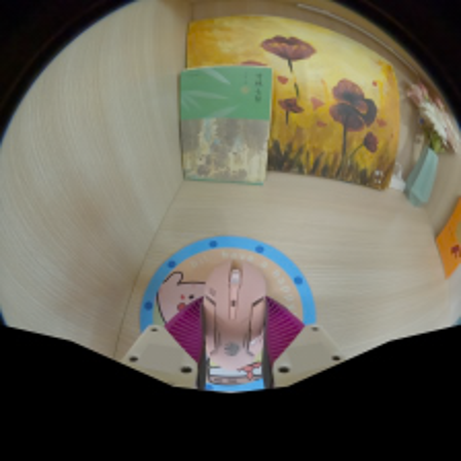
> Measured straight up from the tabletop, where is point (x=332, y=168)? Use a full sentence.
Measured up from the tabletop, point (x=332, y=168) is at 3.2 cm.
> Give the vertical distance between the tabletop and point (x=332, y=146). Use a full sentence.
Measured up from the tabletop, point (x=332, y=146) is at 7.9 cm.
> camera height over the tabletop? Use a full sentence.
The camera is 21.1 cm above the tabletop.
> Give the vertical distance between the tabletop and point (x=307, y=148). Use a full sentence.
Relative to the tabletop, the height of point (x=307, y=148) is 6.5 cm.
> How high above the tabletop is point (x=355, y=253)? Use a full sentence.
Relative to the tabletop, the height of point (x=355, y=253) is 0.0 cm.
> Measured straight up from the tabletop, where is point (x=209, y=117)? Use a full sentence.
Point (x=209, y=117) is 12.8 cm above the tabletop.
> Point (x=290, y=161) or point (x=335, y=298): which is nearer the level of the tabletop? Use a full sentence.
The one that's lower is point (x=335, y=298).
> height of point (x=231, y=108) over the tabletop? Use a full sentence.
Point (x=231, y=108) is 14.4 cm above the tabletop.
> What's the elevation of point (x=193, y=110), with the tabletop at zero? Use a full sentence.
Relative to the tabletop, the height of point (x=193, y=110) is 14.5 cm.
